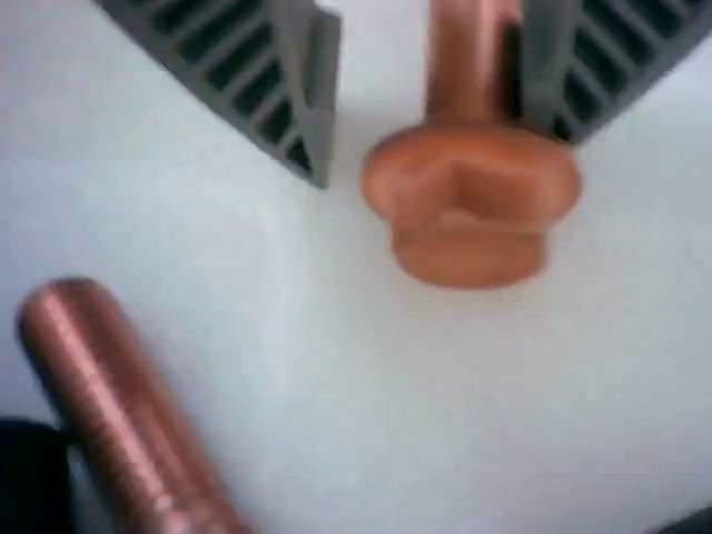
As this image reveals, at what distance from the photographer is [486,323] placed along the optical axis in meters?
0.14

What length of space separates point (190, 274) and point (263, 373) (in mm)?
34

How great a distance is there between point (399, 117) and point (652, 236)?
7.2 cm

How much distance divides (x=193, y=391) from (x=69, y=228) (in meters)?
0.06

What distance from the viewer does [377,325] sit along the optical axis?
137 millimetres

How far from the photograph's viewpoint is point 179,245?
0.433ft

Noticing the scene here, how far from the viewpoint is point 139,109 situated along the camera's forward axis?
12.2cm

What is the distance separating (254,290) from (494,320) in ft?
0.21

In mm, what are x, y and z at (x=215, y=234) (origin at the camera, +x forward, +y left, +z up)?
(131, 37, 9)

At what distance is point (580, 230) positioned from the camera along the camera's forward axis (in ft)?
0.42

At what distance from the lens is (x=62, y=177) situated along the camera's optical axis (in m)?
0.13

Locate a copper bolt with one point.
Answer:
(467, 205)

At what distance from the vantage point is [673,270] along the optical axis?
13.2cm

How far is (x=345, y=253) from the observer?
0.432 feet

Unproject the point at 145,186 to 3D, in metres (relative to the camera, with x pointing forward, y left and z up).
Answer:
(0.128, 0.053, 0.020)
